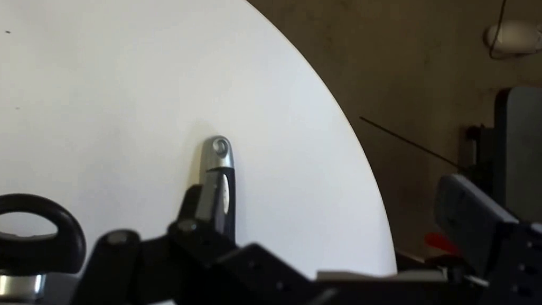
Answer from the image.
* **d(the surface at [83, 205], the surface at [19, 72]):** 0.14 m
* **lens-to-surface at [526, 34] distance:** 1.59 m
* **farther from viewpoint the surface at [386, 38] vs the surface at [19, 72]:** The surface at [386, 38]
* **additional distance the surface at [433, 16] beyond the surface at [256, 233]:** 1.13 m
* **farthest of the surface at [533, 53] and the surface at [83, 205]:** The surface at [533, 53]
